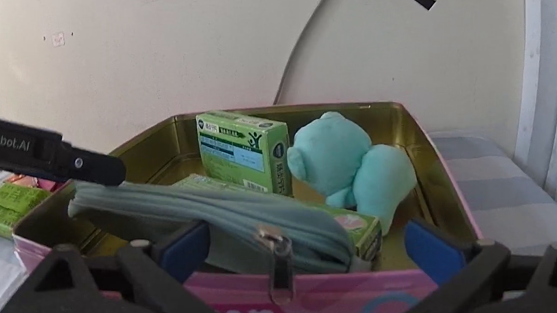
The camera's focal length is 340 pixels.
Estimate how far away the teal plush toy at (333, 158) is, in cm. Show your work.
Actual size ≈ 10.1 cm
Edge pixels: (294, 136), (403, 199)
Size in the image = √((403 − 294)² + (199 − 136)²) = 126 px
Distance from the camera = focal length × actual size / size in the image = 340 × 10.1 / 126 = 27.3 cm
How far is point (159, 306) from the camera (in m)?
0.06
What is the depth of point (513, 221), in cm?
24.7
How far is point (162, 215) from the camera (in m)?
0.14
